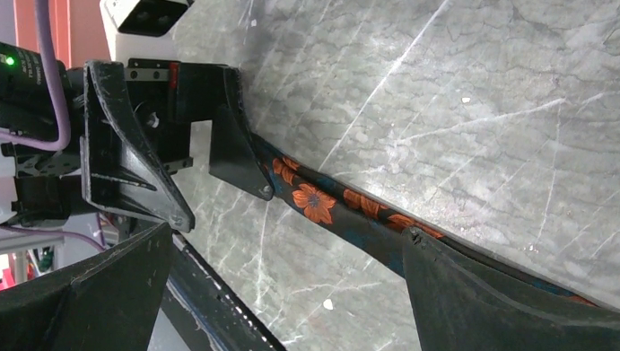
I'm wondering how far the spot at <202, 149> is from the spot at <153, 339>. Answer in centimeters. It comes to 31.1 cm.
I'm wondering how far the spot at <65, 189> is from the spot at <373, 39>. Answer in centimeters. It comes to 45.6 cm.
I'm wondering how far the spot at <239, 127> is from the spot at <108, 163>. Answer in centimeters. It comes to 11.1 cm.
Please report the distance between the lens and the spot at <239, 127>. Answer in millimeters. That's 336 mm.
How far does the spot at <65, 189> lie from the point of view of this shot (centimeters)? The camera is 50.5 cm from the spot at <65, 189>.
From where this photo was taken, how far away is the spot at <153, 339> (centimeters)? Roughly 54.3 cm from the viewpoint.
